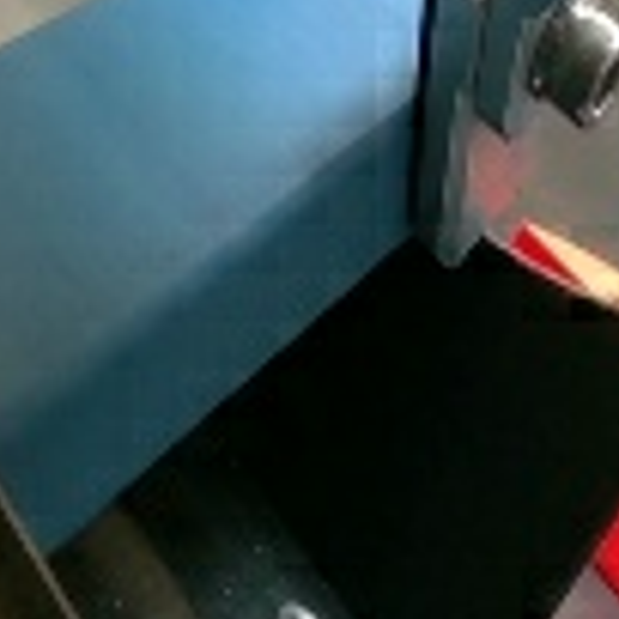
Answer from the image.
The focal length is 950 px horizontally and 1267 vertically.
distance the point at (415, 543) to the point at (591, 63) (inches) ... 3
the point at (591, 63) vs the point at (615, 342) closest ... point at (591, 63)
the point at (361, 415) distance from viewpoint (inches) ... 6
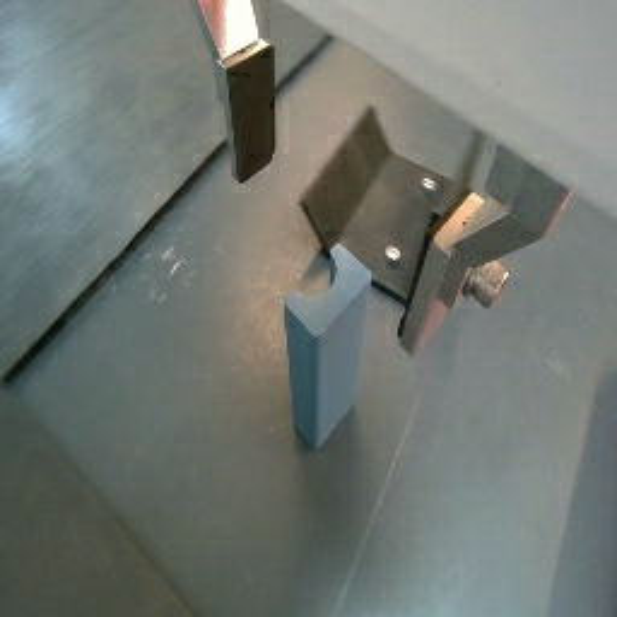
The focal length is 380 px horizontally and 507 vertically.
distance the point at (102, 524) to the point at (420, 365) (inches) ... 8
the point at (102, 524) vs the point at (398, 237) closest ... point at (102, 524)
the point at (242, 488) distance from viewpoint (inches) ... 9
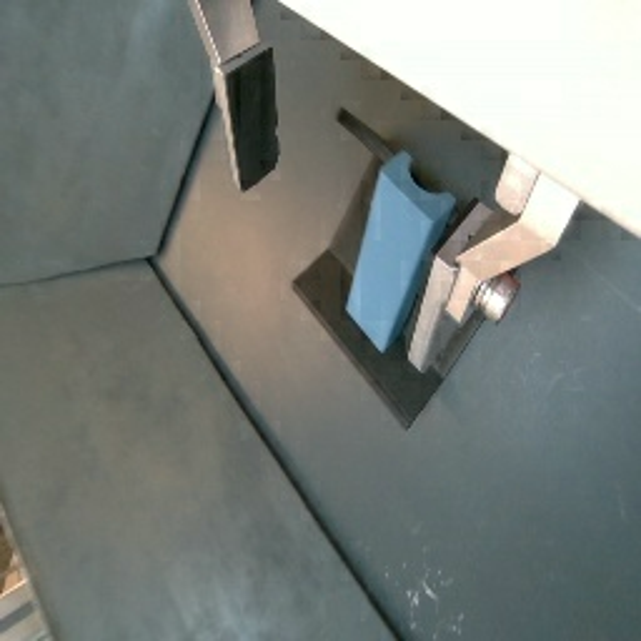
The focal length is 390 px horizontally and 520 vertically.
distance the point at (231, 214) to the point at (249, 156) (inches) ... 10
the point at (454, 181) vs the point at (249, 156) closest ... point at (249, 156)
the point at (549, 319) distance from viewpoint (inches) ... 10
